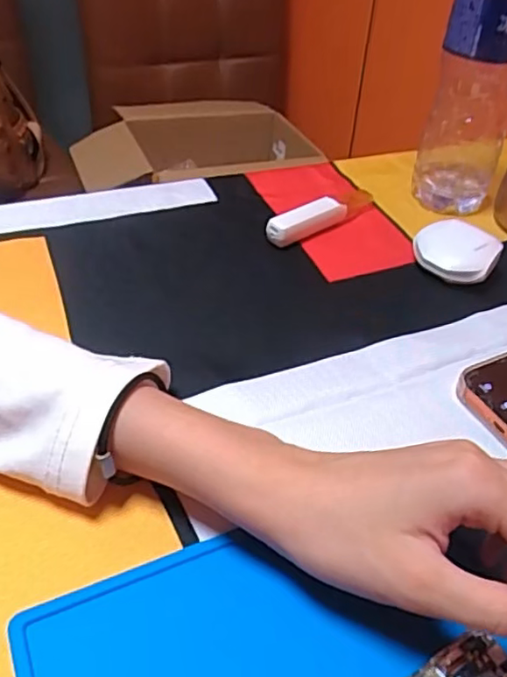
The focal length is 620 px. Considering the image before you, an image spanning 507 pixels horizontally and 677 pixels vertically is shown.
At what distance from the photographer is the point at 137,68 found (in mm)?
1227

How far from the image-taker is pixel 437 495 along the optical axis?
0.713 feet

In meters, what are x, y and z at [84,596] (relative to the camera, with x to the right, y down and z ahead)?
(-0.067, 0.103, 0.250)

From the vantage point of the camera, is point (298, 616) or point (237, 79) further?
point (237, 79)

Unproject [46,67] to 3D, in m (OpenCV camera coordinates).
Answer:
(-0.406, -0.533, 1.270)

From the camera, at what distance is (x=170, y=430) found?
0.856ft

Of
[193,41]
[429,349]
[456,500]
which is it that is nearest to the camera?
[456,500]

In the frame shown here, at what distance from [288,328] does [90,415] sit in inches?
6.15

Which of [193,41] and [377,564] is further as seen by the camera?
[193,41]

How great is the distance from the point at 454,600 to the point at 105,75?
4.124 ft

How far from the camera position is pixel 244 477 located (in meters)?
0.25

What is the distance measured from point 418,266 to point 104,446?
0.28 metres

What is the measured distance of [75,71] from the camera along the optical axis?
1.26 meters

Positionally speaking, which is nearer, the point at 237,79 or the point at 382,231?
the point at 382,231

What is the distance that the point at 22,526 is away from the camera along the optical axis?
27.7 centimetres

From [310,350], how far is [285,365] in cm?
2.0

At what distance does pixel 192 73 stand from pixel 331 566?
1.19 meters

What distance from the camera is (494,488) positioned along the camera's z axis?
0.21m

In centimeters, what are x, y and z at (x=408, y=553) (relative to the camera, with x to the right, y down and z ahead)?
(5.4, 7.6, 21.4)

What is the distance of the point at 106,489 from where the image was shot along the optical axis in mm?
285

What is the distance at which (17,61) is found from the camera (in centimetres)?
127.1

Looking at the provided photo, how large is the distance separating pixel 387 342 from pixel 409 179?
226 mm

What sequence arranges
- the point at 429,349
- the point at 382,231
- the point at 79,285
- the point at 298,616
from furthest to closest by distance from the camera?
the point at 382,231, the point at 79,285, the point at 429,349, the point at 298,616
